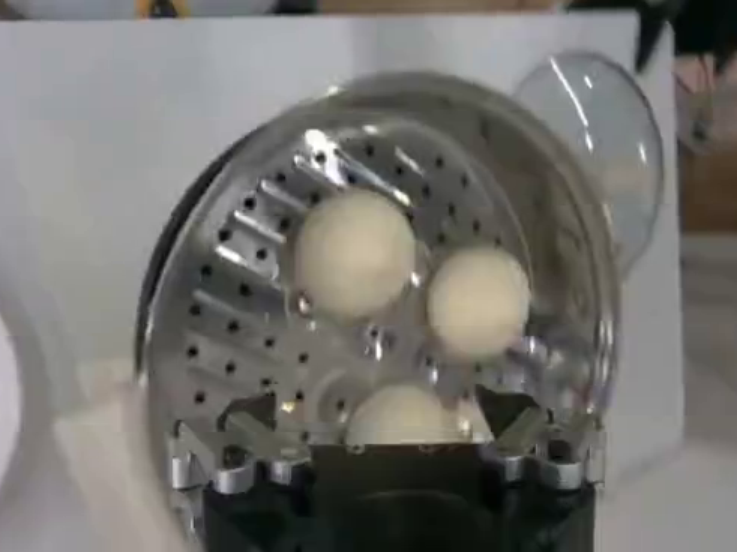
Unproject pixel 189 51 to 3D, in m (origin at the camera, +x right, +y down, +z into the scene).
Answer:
(-0.148, -0.185, 0.401)

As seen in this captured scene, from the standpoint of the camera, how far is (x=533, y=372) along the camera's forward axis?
0.38 m

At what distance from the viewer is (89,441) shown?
21.9 centimetres

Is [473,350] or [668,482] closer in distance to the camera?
[473,350]

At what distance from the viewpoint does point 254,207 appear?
0.935 feet

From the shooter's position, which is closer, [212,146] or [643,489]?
[212,146]

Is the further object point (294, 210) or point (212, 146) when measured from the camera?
point (212, 146)

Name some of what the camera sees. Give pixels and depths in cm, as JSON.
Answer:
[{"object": "back baozi", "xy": [398, 417], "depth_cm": 31.0}]

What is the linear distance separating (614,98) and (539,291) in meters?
0.38

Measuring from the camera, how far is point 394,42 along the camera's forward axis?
0.48 m

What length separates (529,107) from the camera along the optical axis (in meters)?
0.56

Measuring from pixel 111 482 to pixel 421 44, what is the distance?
1.517ft

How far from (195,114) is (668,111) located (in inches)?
24.28

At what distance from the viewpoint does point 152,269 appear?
0.857 ft

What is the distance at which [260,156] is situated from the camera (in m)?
0.28

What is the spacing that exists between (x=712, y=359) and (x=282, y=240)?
3.500 feet

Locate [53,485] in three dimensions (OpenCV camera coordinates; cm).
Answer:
(-25.4, 16.9, 38.2)

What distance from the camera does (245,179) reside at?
27.7 cm
